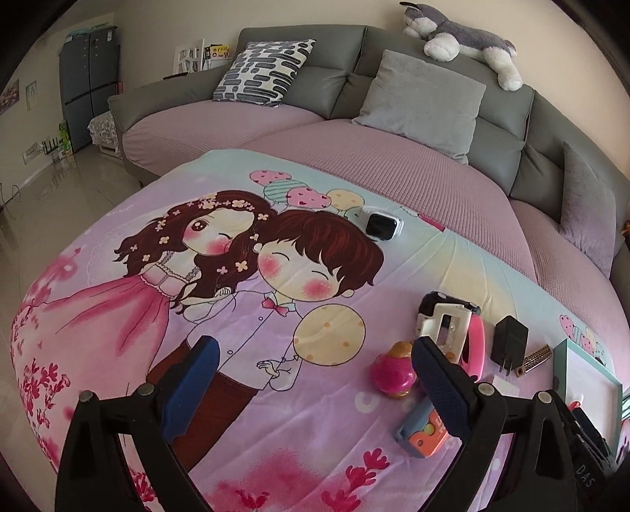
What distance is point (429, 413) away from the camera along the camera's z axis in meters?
0.153

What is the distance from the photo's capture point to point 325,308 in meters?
0.229

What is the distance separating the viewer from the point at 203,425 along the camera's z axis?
0.468ft

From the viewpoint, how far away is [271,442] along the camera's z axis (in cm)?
14.4

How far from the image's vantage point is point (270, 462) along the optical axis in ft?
0.437

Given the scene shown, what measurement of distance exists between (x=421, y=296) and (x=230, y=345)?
0.203 metres

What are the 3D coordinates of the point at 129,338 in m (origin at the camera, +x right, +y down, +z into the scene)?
(-0.172, 0.063, 0.171)

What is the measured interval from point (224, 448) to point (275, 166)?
415 mm

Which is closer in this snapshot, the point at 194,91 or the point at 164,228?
the point at 164,228

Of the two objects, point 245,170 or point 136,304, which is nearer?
point 136,304

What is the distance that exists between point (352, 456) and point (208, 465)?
0.109 m

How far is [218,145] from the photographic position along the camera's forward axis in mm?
554

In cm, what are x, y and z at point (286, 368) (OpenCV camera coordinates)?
(-2.3, 8.0, 18.7)

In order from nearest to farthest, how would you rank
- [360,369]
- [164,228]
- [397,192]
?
[360,369] → [164,228] → [397,192]

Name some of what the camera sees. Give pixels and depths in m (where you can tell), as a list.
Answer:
- white smartwatch (382, 224): 0.293 m
- pink round bear-topped toy (393, 372): 0.163 m
- grey-and-white plush husky (460, 38)
- orange-and-blue rectangular block (423, 431): 0.142 m

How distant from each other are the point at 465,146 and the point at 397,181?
16.94 inches

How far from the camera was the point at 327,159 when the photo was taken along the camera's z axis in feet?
1.544

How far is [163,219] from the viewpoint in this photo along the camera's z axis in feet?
0.892
